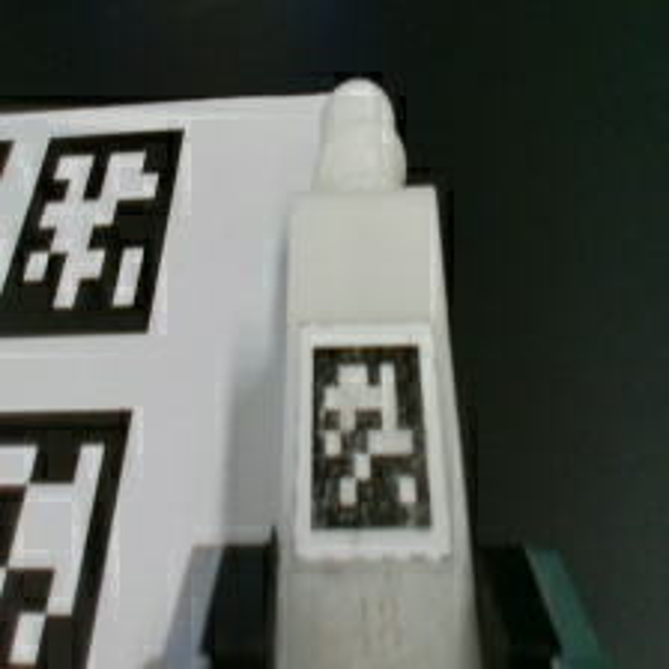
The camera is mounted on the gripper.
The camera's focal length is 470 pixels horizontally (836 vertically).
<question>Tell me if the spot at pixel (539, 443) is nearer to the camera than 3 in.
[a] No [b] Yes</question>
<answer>a</answer>
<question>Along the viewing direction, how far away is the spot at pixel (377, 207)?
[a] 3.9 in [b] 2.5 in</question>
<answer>a</answer>
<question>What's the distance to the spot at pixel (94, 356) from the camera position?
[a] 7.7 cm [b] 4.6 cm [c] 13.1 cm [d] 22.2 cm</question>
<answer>c</answer>
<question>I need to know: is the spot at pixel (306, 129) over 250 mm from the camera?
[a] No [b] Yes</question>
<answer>a</answer>
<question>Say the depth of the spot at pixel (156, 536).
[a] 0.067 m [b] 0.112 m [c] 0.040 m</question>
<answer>b</answer>
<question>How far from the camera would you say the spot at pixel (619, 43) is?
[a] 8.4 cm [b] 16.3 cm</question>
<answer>b</answer>
